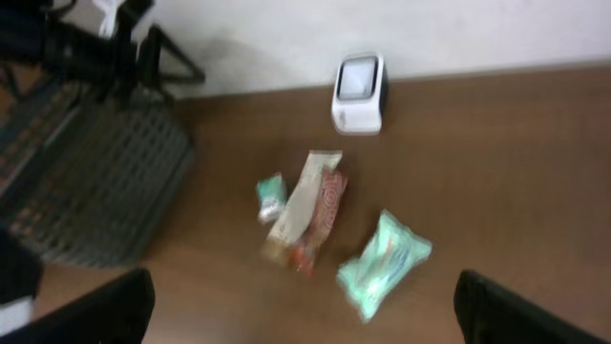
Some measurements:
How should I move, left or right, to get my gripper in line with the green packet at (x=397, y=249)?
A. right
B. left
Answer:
A.
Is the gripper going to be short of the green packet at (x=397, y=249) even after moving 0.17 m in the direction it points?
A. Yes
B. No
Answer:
A.
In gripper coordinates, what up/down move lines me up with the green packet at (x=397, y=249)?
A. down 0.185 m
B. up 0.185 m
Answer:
A.
